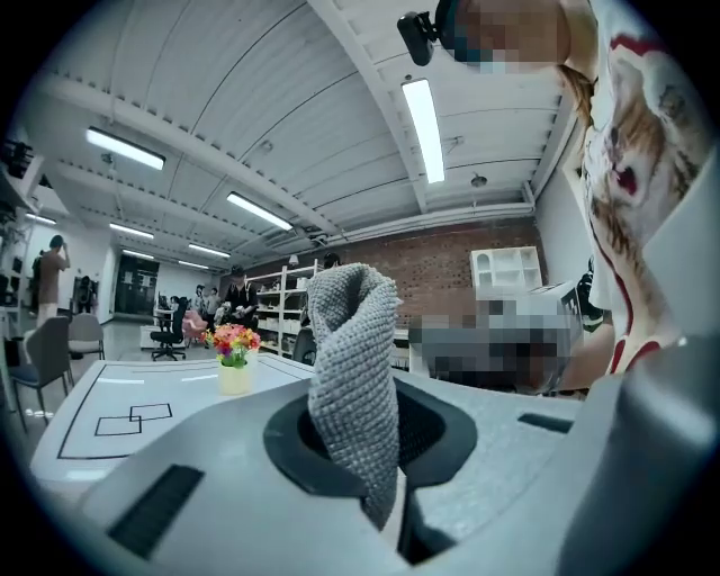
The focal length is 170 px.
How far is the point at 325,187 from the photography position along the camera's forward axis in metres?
2.475

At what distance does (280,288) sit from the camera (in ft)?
12.921

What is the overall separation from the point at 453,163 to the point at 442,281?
1.835 m

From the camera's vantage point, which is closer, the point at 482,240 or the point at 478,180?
the point at 478,180

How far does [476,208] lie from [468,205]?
0.597m

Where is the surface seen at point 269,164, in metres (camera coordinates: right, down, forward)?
(-1.294, -1.683, 1.903)

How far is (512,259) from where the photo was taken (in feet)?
6.741

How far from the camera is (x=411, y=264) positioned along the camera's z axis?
3054 mm

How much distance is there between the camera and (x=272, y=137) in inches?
58.54

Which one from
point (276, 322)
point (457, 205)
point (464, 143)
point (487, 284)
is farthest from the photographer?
point (276, 322)

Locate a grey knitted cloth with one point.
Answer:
(354, 371)

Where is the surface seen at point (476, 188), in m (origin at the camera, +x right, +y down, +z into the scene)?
(1.846, -1.574, 2.234)

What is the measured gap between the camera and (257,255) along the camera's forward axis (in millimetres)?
5305

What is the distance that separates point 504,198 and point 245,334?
3.819 m

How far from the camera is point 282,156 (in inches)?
71.01

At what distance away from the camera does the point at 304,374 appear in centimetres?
59.5

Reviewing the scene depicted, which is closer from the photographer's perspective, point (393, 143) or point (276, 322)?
point (393, 143)

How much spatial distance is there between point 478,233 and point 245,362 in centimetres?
338.8
